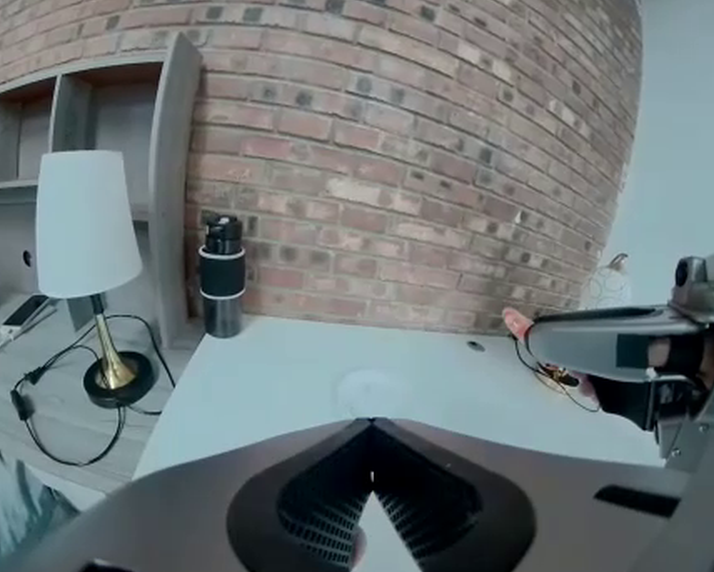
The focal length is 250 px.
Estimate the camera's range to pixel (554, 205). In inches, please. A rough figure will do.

25 in

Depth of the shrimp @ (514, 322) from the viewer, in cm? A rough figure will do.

16 cm

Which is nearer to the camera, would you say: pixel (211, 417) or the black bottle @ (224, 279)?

pixel (211, 417)

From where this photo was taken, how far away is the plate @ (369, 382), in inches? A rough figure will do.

19 in

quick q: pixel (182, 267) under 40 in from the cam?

yes

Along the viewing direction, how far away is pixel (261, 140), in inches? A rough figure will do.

19 in

